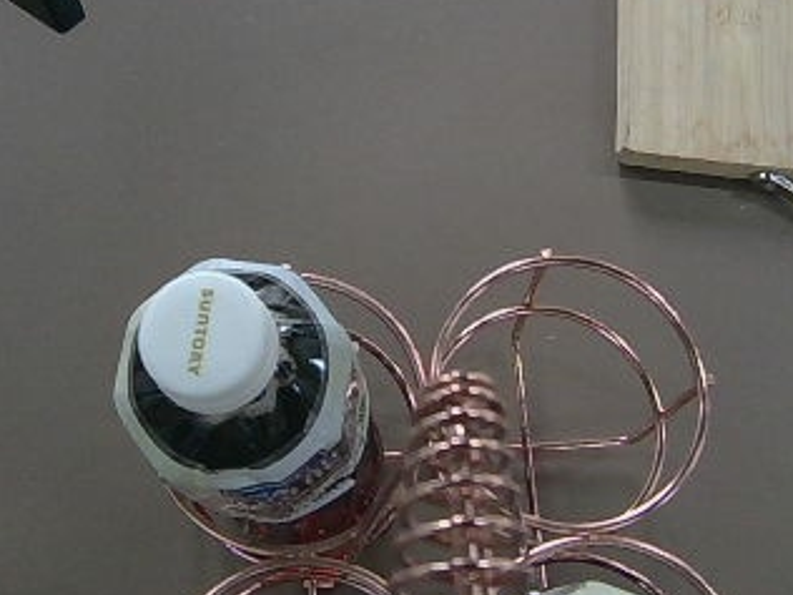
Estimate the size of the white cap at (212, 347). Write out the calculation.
Actual size ≈ 3.7 cm
Edge pixels: (157, 291), (258, 393)
Size in the image = √((258 - 157)² + (393 - 291)²) = 144 px
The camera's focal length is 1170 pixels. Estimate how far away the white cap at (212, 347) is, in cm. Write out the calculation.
Depth = focal length × actual size / size in the image = 1170 × 3.7 / 144 = 30.1 cm
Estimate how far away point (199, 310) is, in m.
0.296
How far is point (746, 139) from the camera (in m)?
0.511
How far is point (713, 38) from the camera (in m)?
0.530
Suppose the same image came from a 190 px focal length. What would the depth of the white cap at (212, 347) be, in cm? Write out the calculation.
Depth = focal length × actual size / size in the image = 190 × 3.7 / 144 = 4.9 cm
